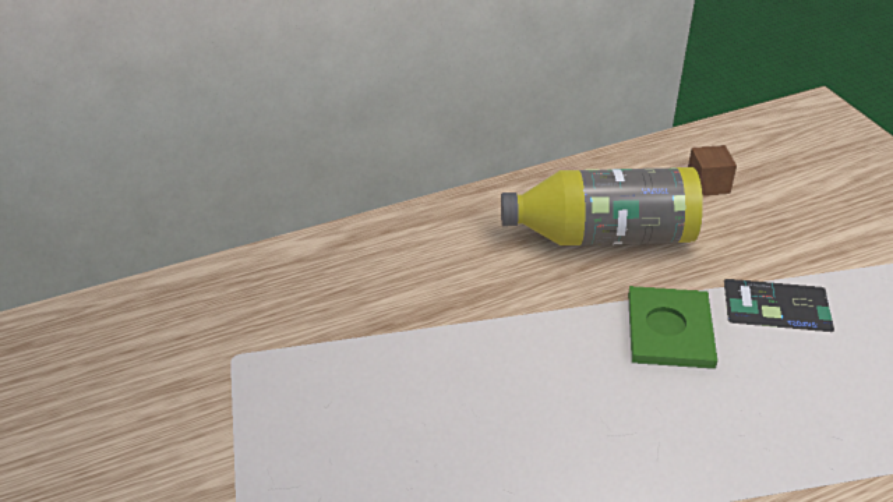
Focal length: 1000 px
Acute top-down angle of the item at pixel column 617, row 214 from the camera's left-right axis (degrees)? 2°.
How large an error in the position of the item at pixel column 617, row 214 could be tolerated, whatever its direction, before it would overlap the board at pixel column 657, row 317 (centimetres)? 5 centimeters.
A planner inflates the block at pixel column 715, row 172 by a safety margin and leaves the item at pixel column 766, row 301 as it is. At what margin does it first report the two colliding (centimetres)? 12 centimeters.
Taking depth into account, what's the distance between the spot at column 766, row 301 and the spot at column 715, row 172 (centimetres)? 15 centimeters.
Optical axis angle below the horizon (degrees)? 41°.
